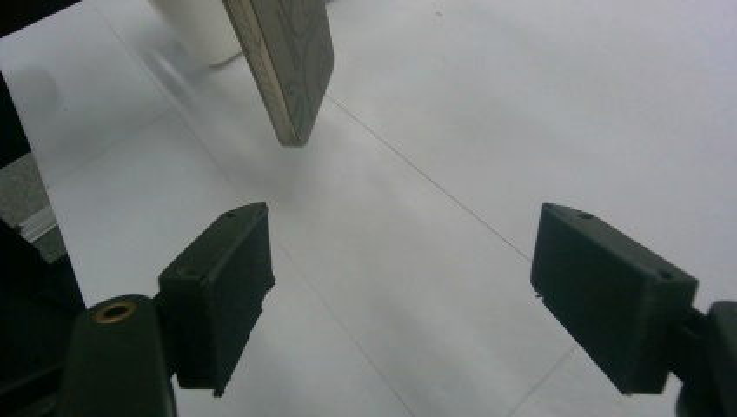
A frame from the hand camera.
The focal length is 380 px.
1. Okay, point (656, 240) versus point (150, 330): which one's closer to the camera?
point (150, 330)
2. From the viewpoint of this shot, is point (718, 289) under 0.38 m away?
yes
3. How much more distant from the viewpoint is point (108, 198) than point (586, 395) in meters?
0.101 m
4. Range to point (179, 320) in meters?
0.068 m
5. Is the gap between the camera and point (431, 351) smaller than 0.08 m?
no
6. distance point (718, 289) and point (108, 198)
Give it in meters.
0.353 m
